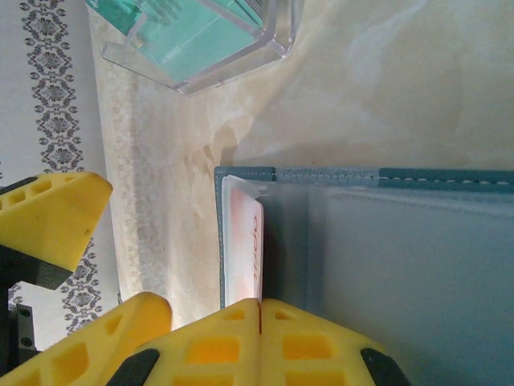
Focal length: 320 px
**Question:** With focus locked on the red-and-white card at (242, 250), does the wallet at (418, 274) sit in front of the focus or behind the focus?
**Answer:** in front of the focus

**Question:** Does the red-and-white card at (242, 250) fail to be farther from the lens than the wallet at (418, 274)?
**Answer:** no

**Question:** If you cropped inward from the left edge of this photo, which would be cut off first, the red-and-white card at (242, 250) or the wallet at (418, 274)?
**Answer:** the red-and-white card

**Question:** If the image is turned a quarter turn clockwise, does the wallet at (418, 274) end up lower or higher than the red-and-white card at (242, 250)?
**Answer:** lower

